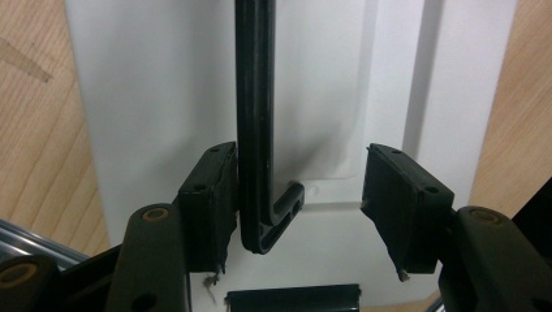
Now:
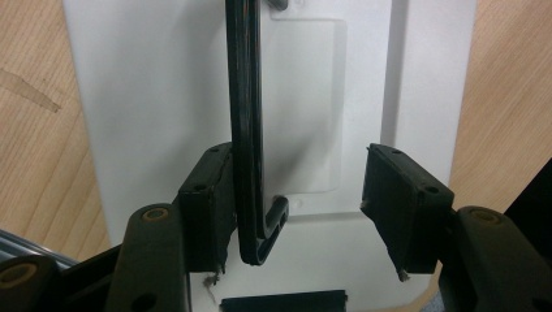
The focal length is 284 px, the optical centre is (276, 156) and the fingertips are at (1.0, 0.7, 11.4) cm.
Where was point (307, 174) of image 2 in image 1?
[326, 160]
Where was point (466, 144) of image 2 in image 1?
[490, 133]
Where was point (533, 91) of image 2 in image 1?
out of view
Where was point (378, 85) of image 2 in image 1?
[407, 63]
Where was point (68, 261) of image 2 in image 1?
[61, 250]
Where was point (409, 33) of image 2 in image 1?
[446, 4]
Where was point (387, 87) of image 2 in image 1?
[417, 66]
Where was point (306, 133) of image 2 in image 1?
[326, 118]
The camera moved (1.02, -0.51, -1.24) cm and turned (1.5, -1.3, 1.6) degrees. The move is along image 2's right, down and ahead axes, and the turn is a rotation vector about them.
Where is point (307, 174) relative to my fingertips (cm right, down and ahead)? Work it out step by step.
Same point in image 1: (326, 160)
Lens distortion: small
Without the rotation = (326, 160) rotated by (-1.5, 1.3, -1.6) degrees = (333, 166)
Shift in x = 333 - 307 = 26 px
Pixels from centre = 333 - 276 = 57 px
Depth = (focal length * move right - pixels from centre * move ahead) / shift = (284 * 1.02 - 57 * (-1.24)) / 26 = (289.68 - (-70.68)) / 26 = 360.36 / 26 = 13.9 cm
Right of the camera = (x - centre x) * depth / focal length = (307 - 276) * 13.9 / 284 = 1.5 cm
Down from the camera = (y - centre y) * depth / focal length = (174 - 156) * 13.9 / 284 = 0.9 cm
From the fingertips = (right, down, depth) - fingertips = (1.5, 0.9, 13.9) - (1.0, 0.7, 11.4) = (0.5, 0.2, 2.5) cm
Would closing now pinch that exact spot? no
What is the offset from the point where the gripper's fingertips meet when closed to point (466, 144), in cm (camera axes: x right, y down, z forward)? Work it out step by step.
Same point in image 1: (490, 133)
Lens distortion: small
Without the rotation = (490, 133) rotated by (-1.5, 1.3, -1.6) degrees = (499, 134)
Shift in x = 499 - 466 = 33 px
Pixels from centre = 499 - 276 = 223 px
Depth = (focal length * move right - pixels from centre * move ahead) / shift = (284 * 1.02 - 223 * (-1.24)) / 33 = (289.68 - (-276.52)) / 33 = 566.2 / 33 = 17.2 cm
Right of the camera ~ 11.7 cm
Down from the camera ~ -0.7 cm
From the fingertips = (right, down, depth) - fingertips = (11.7, -0.7, 17.2) - (1.0, 0.7, 11.4) = (10.7, -1.4, 5.8) cm
Would closing now pinch that exact spot? no
